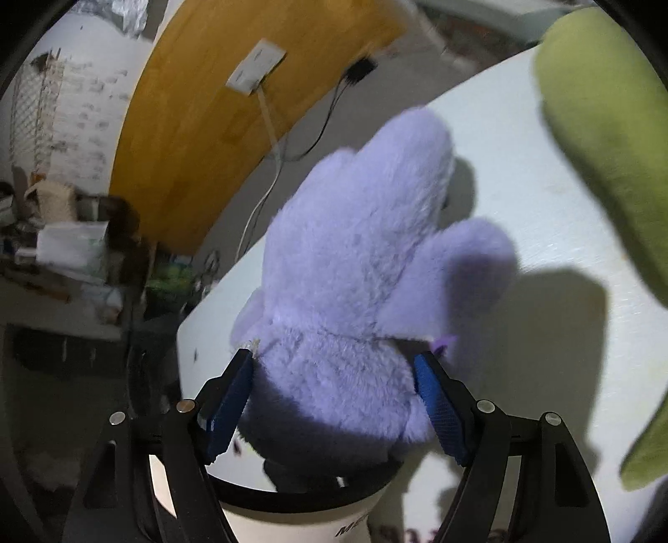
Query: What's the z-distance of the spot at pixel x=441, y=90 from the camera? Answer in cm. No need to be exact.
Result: 37
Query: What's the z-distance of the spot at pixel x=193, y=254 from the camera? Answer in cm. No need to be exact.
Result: 123
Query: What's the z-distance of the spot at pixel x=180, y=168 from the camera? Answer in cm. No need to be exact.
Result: 75
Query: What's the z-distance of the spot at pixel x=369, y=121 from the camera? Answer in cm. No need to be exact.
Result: 49
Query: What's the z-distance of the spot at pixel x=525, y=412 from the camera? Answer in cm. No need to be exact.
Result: 11
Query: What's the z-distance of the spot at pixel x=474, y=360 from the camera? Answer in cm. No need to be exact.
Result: 13
